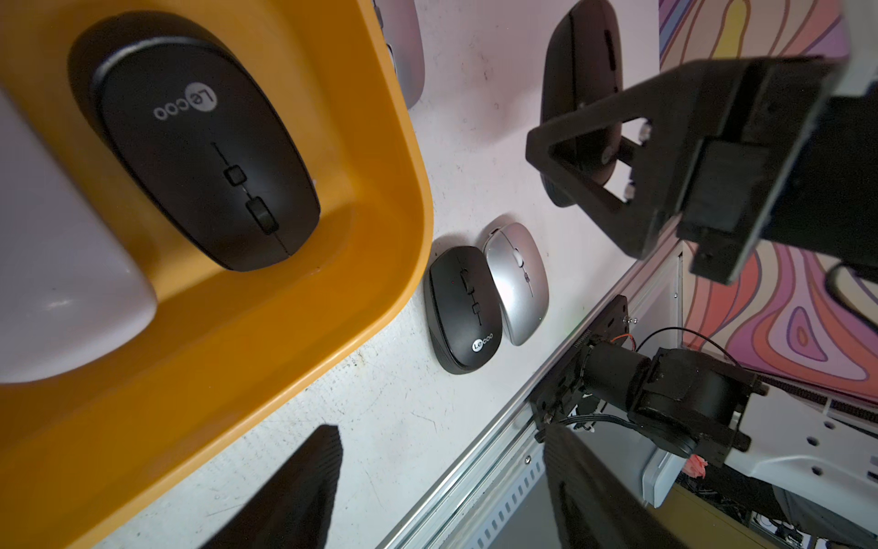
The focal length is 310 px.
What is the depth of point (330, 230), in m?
0.18
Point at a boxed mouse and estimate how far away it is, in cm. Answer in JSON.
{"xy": [204, 152], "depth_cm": 11.7}
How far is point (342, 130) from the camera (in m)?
0.16
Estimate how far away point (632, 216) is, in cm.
13.8
